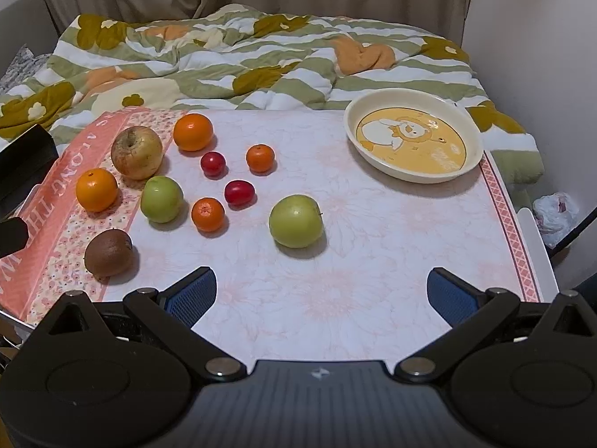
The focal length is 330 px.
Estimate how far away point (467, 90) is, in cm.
89.1
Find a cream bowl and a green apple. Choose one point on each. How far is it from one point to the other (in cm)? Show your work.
Cream bowl: at (380, 99), depth ≈ 49.4 cm
Green apple: at (296, 218), depth ≈ 31.6 cm
Offset in the image plane ≈ 20.3 cm
Depth offset = 49.4 - 31.6 = 17.8 cm
Distance = √(offset in the image plane² + depth offset²) = √(20.3² + 17.8²) = 27.0 cm
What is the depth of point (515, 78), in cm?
95.1
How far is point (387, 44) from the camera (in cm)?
103.7
